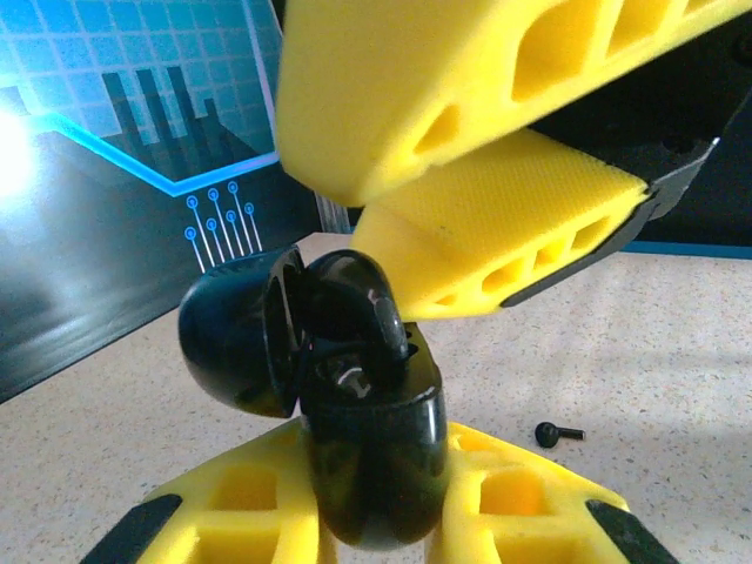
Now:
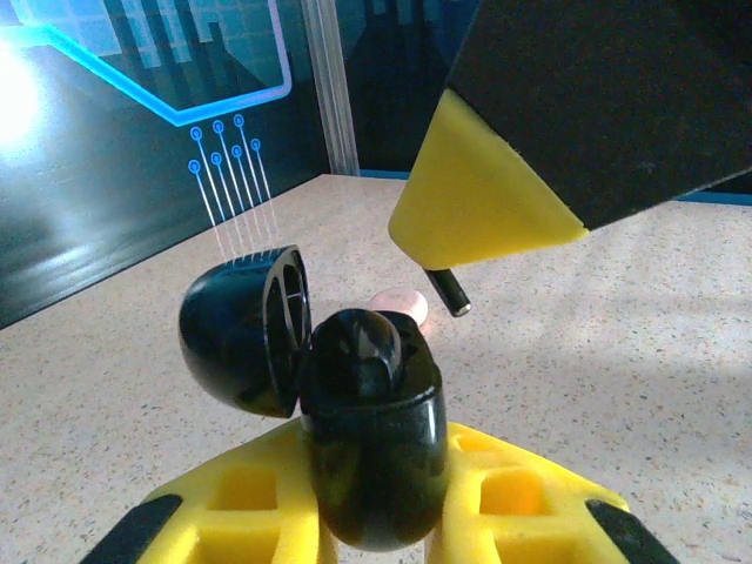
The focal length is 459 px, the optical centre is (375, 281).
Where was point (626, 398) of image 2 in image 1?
[614, 462]
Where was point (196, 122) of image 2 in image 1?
[192, 192]
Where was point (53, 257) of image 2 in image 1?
[52, 329]
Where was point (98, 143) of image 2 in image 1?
[98, 218]
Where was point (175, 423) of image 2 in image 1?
hidden
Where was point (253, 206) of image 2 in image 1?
hidden
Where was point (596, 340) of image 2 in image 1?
[582, 401]
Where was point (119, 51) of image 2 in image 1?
[119, 131]
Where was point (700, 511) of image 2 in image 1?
out of view
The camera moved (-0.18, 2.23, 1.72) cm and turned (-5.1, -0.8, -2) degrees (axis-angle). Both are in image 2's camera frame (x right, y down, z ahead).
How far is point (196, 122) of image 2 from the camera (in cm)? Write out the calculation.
Same point in image 1: (192, 192)
Lens distortion: small
With the camera's turn undone = (192, 192) rotated by (5.1, 0.8, 2) degrees = (199, 143)
Disparity in y = 143 − 122 = 21 px
Pixels from centre = 143 − 281 = -138 px
Depth = (focal length × move down − pixels from centre × move ahead) / disparity = (459 × 2.23 − (-138) × 1.72) / 21 = (1023.57 − (-237.36)) / 21 = 1260.93 / 21 = 60.0 cm
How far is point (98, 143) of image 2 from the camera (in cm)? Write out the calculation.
Same point in image 1: (98, 218)
Lens distortion: small
With the camera's turn undone = (98, 218) rotated by (5.1, 0.8, 2) degrees = (105, 167)
Disparity in y = 167 − 143 = 24 px
Pixels from centre = 167 − 281 = -114 px
Depth = (focal length × move down − pixels from centre × move ahead) / disparity = (459 × 2.23 − (-114) × 1.72) / 24 = (1023.57 − (-196.08)) / 24 = 1219.65 / 24 = 50.8 cm
